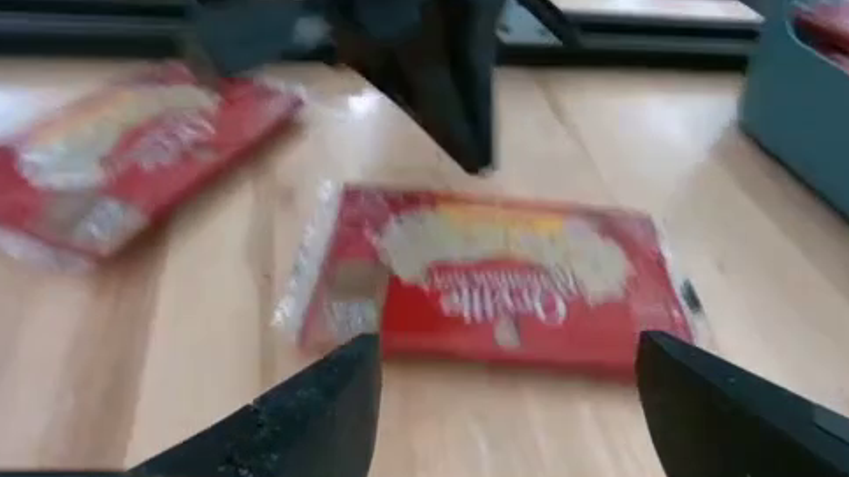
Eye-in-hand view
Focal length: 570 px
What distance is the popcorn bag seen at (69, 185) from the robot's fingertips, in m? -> 0.239 m.
